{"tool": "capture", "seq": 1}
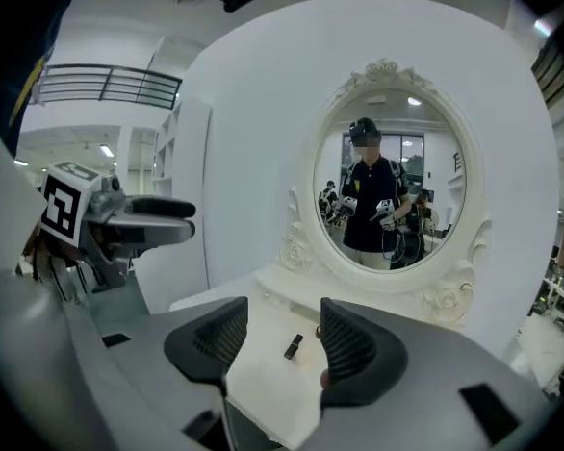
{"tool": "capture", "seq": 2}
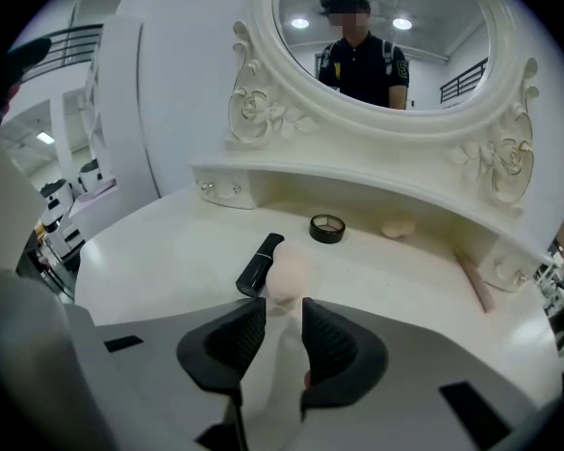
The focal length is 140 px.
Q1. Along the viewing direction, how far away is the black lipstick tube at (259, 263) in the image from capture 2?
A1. 14.6 centimetres.

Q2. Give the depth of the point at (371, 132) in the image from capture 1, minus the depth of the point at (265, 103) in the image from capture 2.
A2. 13.4 centimetres.

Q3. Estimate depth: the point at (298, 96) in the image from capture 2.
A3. 21.0 centimetres.

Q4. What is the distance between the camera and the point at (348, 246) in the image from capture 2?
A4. 18.8 centimetres.

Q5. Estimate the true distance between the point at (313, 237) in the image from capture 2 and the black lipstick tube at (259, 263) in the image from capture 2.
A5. 9.1 centimetres.

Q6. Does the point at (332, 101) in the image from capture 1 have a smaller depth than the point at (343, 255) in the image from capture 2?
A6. No.

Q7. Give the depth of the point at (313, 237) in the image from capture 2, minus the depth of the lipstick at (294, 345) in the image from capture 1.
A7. -12.9 centimetres.

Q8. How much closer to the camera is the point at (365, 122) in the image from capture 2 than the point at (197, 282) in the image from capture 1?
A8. 110.1 centimetres.

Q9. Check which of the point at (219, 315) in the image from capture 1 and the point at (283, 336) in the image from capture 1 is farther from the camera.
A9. The point at (283, 336) in the image from capture 1.

